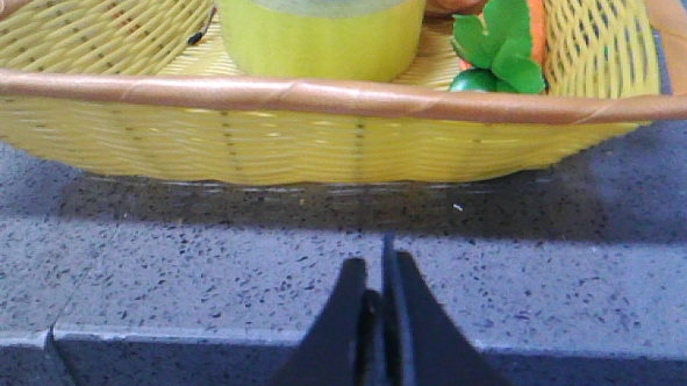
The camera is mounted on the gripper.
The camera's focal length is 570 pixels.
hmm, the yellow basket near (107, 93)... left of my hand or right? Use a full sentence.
From the hand's current position, the yellow basket near (107, 93) is to the left.
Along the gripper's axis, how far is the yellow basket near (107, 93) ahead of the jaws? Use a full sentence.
The gripper's remaining advance to be level with the yellow basket near (107, 93) is 8.9 centimetres.
